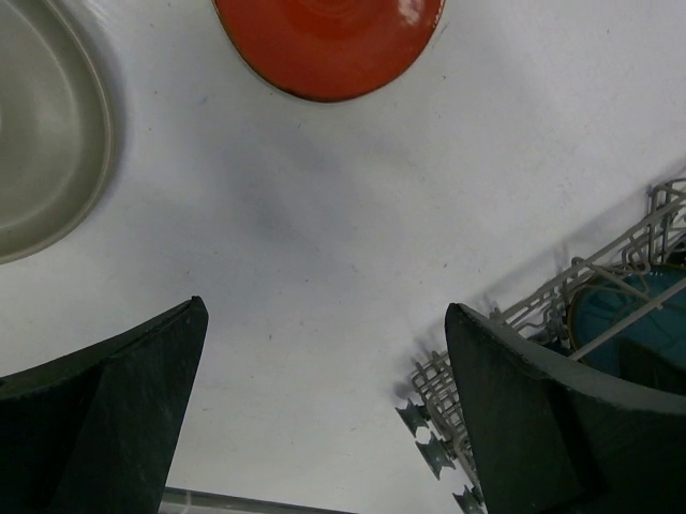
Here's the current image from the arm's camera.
Question: Reading the photo right to left like a line of Arabic text, do you come to the grey-beige plate at column 43, row 130 before or after the photo's centre?
Answer: after

Question: To tow the grey-beige plate at column 43, row 130 closer to the centre of the photo, which side of it should the rope be tied to, right or left?
Answer: right

